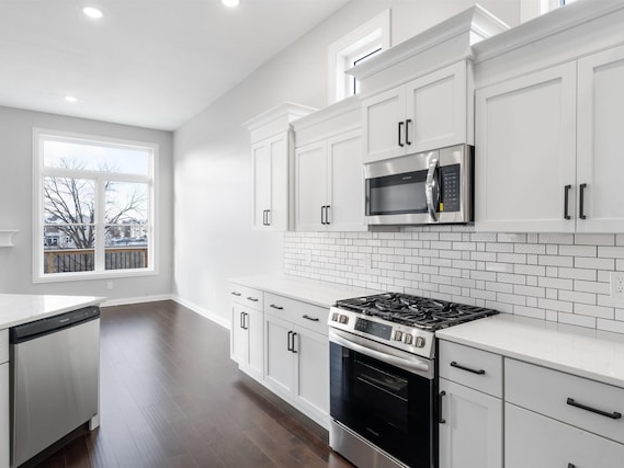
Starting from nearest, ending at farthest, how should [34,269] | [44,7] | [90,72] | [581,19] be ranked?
[581,19]
[44,7]
[90,72]
[34,269]

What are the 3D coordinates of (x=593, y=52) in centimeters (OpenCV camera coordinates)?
(117, -76, 157)

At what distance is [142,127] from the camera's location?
7321 mm

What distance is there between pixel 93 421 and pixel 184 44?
3.65 meters

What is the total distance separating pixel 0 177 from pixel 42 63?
2.55 m

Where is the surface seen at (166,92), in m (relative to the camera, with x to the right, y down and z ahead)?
(-2.12, -2.06, 5.49)

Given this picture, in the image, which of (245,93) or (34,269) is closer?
(245,93)

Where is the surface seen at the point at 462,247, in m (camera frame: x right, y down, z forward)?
(0.97, 0.08, 2.44)

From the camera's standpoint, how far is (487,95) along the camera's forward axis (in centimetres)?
195

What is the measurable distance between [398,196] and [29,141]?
6.64 m

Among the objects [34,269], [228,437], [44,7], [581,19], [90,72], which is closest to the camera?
[581,19]

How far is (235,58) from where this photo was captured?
446 cm

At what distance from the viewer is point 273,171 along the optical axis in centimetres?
366

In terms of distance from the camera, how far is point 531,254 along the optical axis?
2.10 metres

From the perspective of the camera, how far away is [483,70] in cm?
197

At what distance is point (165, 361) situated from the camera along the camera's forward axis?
412cm

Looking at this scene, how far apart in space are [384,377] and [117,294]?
6.46 metres

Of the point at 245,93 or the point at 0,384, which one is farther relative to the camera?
the point at 245,93

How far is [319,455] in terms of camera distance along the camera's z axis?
7.89ft

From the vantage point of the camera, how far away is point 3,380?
6.76 ft

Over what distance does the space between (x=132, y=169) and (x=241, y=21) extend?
15.5ft

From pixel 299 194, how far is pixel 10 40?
354 cm

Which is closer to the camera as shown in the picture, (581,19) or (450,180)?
(581,19)
